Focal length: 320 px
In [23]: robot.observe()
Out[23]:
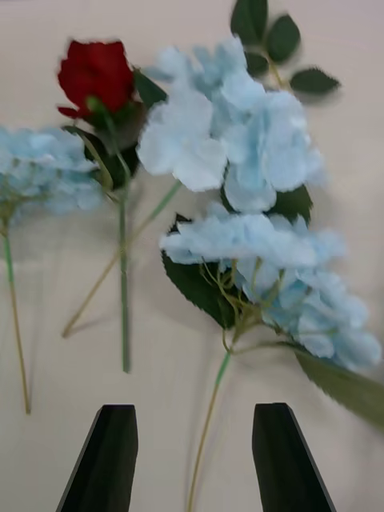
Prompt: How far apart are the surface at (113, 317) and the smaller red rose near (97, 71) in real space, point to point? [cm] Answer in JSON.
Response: {"value_cm": 22.6}

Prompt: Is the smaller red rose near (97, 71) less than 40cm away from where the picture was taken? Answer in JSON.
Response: {"value": true}

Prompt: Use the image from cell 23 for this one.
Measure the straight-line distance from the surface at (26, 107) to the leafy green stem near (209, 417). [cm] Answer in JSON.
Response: {"value_cm": 39.4}

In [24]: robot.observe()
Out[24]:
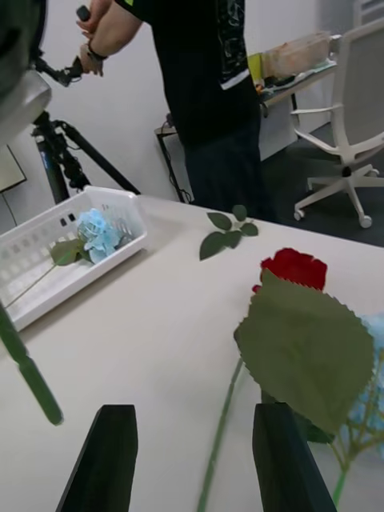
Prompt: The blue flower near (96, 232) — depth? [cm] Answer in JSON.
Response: {"value_cm": 64.2}

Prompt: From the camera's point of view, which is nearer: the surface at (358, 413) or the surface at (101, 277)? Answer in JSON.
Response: {"value": "surface at (358, 413)"}

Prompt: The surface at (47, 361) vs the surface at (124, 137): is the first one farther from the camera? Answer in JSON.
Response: {"value": false}

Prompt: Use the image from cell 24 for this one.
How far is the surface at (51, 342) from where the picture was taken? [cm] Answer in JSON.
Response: {"value_cm": 50.9}

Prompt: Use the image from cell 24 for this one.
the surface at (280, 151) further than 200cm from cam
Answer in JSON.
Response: {"value": true}

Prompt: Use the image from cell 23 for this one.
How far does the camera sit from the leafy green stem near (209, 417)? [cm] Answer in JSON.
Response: {"value_cm": 27.2}

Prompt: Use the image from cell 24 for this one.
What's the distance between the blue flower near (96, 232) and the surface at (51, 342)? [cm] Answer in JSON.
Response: {"value_cm": 23.2}

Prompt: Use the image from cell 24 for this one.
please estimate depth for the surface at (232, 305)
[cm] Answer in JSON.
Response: {"value_cm": 44.6}

